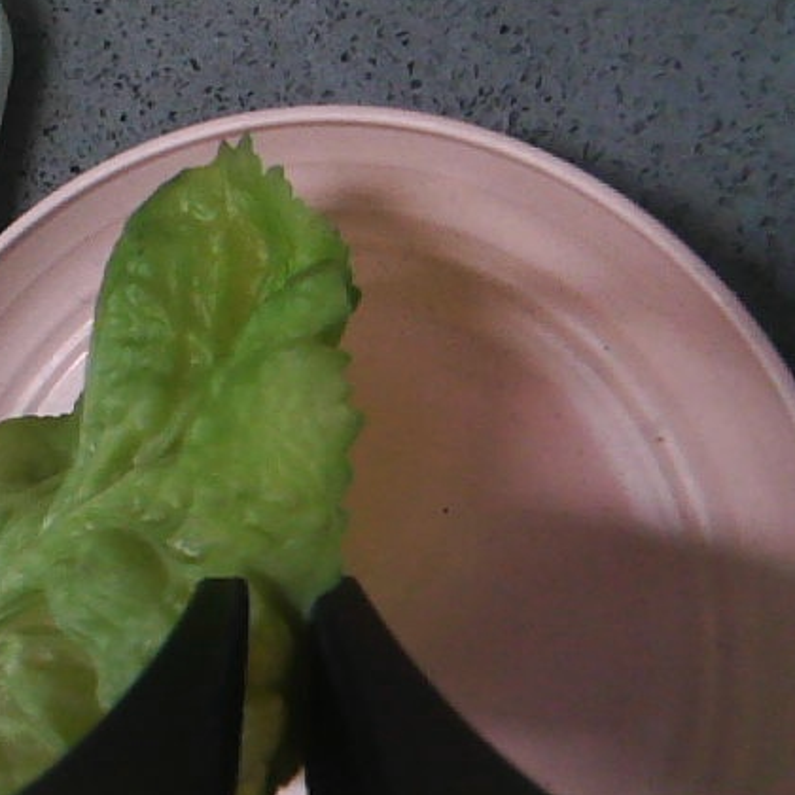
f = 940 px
From the wrist cam's point of view, where is the lettuce relative to the gripper's aim, horizontally and vertically?
Left by 0.5 inches, then up by 0.7 inches.
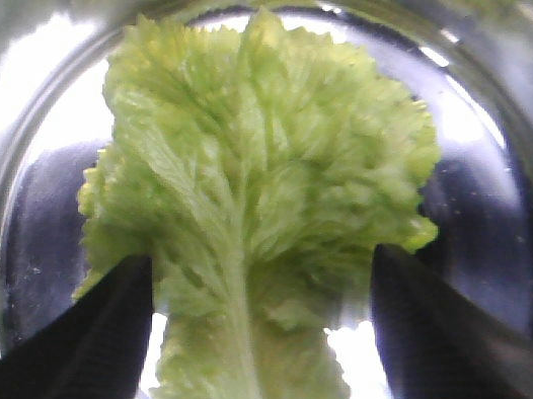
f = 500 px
From the wrist cam's point of view, where is the lettuce relative to the gripper's aim, horizontally and vertically?
Options: right by 0.1 inches, then up by 1.0 inches | right by 0.1 inches, then down by 1.0 inches
right by 0.1 inches, then up by 1.0 inches
